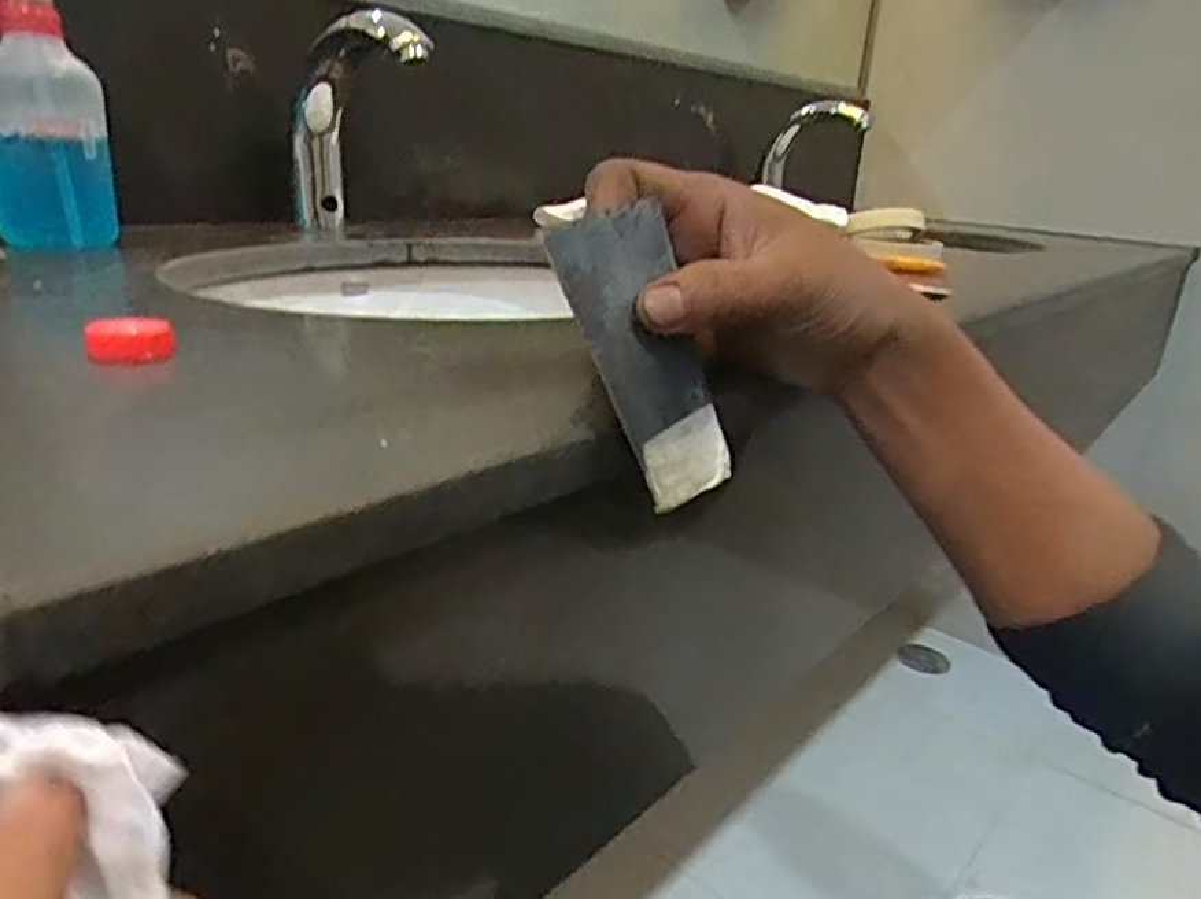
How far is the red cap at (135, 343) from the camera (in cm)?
32.0
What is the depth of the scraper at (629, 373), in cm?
29.0
